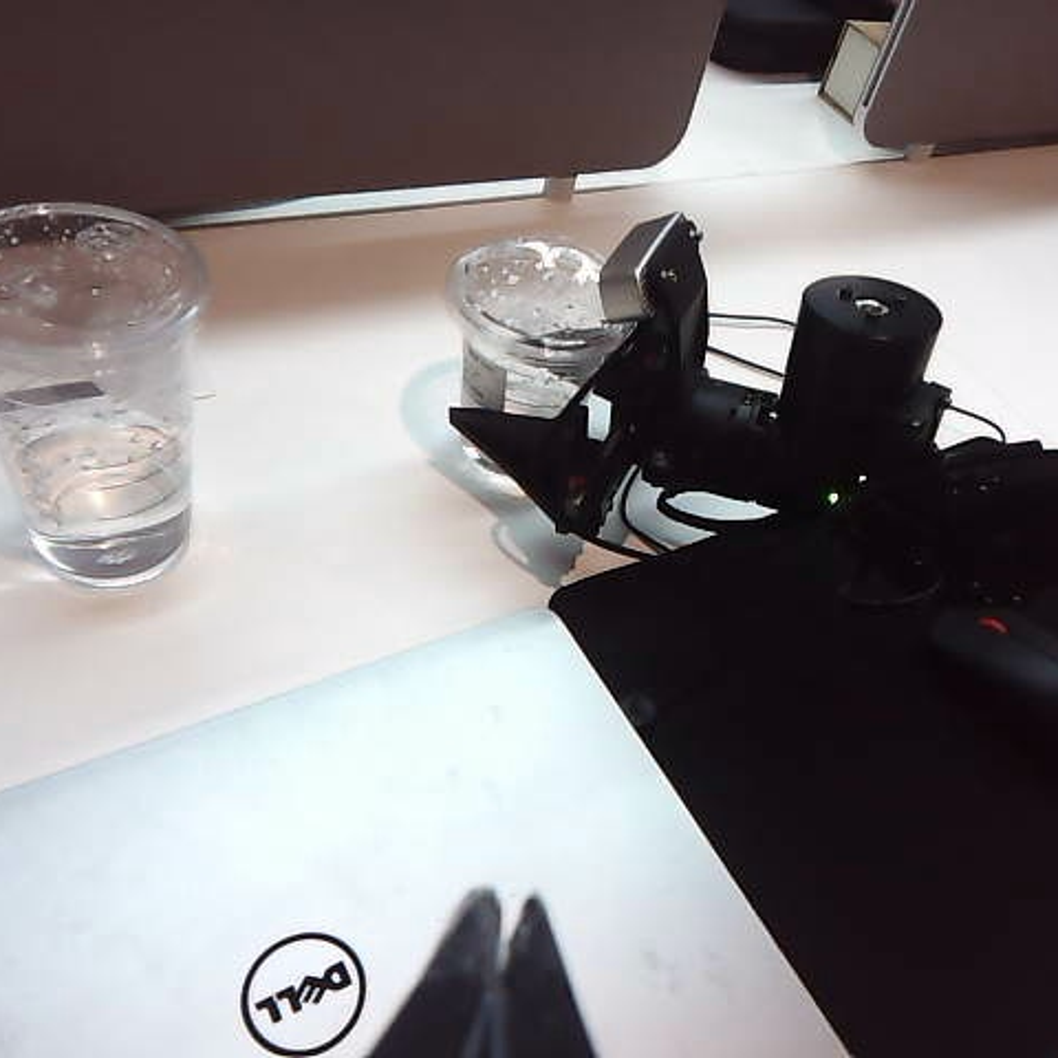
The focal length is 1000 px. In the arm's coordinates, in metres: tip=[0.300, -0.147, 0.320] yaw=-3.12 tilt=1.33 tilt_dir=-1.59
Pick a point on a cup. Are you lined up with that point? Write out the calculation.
Cup: pixel (65, 303)
Going straight down, the gripper lands: below the image
Offset right in the image ≈ -0.169 m
Offset up in the image ≈ 0.272 m
Image right, in the arm's axes = (cos(yaw), sin(yaw)) = (cos(-3.12), sin(-3.12)) = (-1.000, -0.022)
Image up, in the arm's axes = (-sin(yaw), cos(yaw)) = (0.022, -1.000)
Move = offset right × image right + offset up × image up = -0.169 × (-1.000, -0.022) + 0.272 × (0.022, -1.000) = (0.175, -0.268) m
Goal = tip + move = (0.300, -0.147) + (0.175, -0.268) = (0.475, -0.415) m
Distance to move = √(0.175² + (-0.268)²) = 0.320 m
Lined up (within 0.02 m)? 0.320 ≥ 0.02, so no
